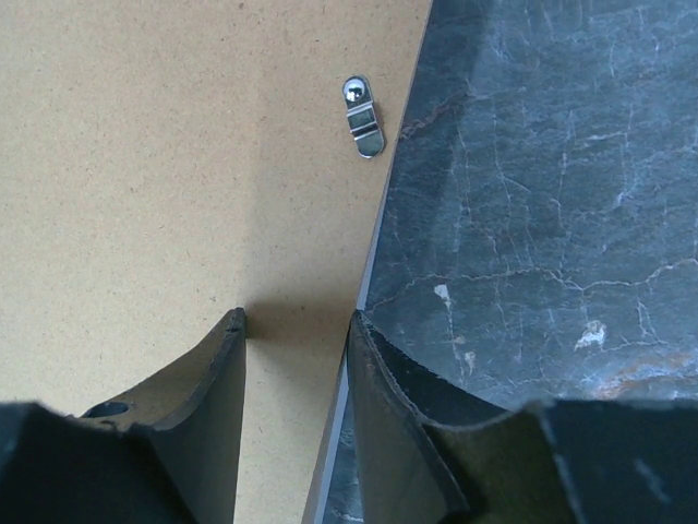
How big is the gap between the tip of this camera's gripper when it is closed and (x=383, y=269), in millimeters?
38

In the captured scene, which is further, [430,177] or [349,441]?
[349,441]

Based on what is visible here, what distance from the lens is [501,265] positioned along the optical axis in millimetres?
160

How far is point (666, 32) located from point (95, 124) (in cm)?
18.4

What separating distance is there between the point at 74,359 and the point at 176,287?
5.7 cm

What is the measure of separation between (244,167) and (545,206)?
9.8cm

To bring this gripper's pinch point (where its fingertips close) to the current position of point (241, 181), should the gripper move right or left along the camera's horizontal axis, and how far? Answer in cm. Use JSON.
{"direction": "left", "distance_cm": 2.0}

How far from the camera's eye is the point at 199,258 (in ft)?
0.535

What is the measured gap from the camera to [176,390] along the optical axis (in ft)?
0.263

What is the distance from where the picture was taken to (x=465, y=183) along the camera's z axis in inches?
6.24

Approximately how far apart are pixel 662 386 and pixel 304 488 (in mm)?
124

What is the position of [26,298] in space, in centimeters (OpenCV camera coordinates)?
(-13.1, 1.5, 17.9)

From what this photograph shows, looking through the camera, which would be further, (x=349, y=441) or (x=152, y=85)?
(x=349, y=441)

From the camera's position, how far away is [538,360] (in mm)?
162

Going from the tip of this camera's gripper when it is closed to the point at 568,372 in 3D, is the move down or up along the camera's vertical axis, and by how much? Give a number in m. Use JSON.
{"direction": "down", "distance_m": 0.019}

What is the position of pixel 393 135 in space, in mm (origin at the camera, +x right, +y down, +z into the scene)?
(13, -40, 150)

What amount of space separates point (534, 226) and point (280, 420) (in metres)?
0.110

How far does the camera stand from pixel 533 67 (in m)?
0.149

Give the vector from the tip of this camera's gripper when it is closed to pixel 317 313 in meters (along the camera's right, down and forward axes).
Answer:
(0.005, 0.000, 0.012)

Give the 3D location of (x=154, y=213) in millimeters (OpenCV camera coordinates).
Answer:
(-71, -18, 164)

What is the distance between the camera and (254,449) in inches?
6.78

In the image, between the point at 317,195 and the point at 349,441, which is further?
the point at 349,441

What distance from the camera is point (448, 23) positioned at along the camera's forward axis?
0.152m

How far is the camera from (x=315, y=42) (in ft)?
0.488

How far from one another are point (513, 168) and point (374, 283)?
5.9cm
